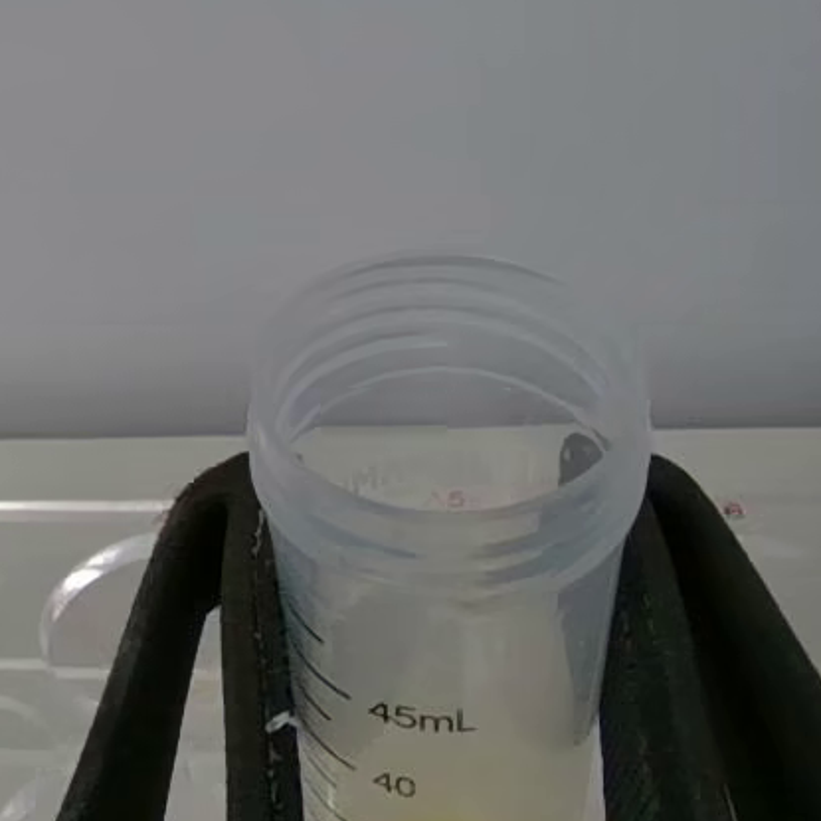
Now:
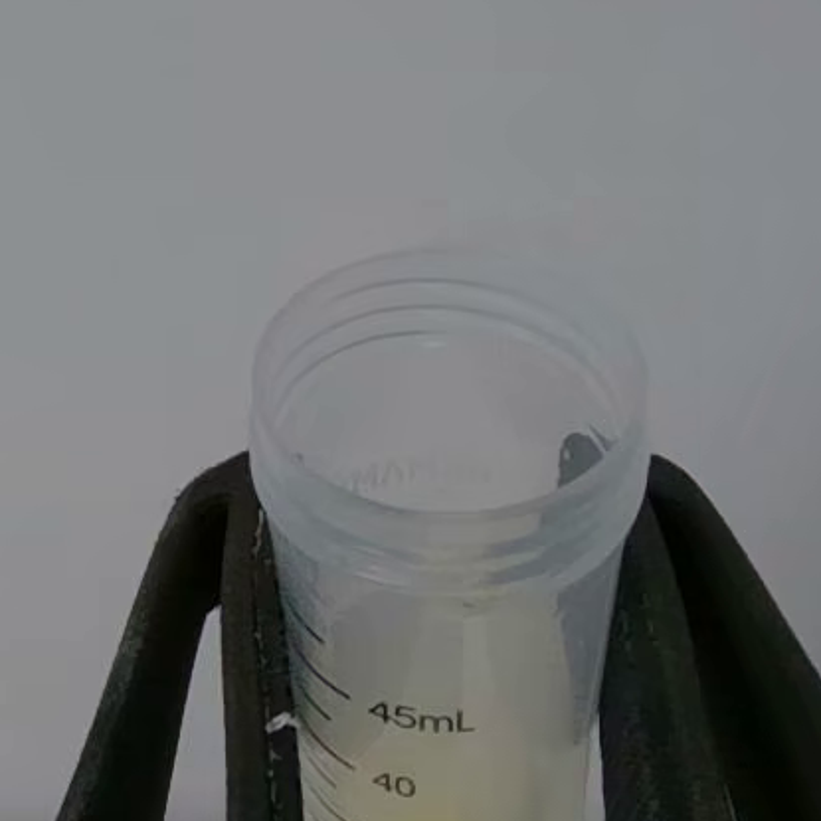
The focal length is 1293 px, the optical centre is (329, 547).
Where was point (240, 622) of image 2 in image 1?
on the gripper
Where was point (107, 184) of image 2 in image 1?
out of view
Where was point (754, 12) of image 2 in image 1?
out of view
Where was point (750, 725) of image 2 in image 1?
on the gripper
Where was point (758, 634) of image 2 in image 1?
on the gripper
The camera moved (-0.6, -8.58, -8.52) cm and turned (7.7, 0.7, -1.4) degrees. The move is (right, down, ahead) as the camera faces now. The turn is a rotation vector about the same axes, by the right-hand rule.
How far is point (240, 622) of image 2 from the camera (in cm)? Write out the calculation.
Same point in image 1: it moves with the camera, so can't triangulate
Estimated depth ≈ 10.8 cm
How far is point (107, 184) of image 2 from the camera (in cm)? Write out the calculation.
Same point in image 1: out of view, so can't triangulate
Estimated depth ≈ 27.2 cm
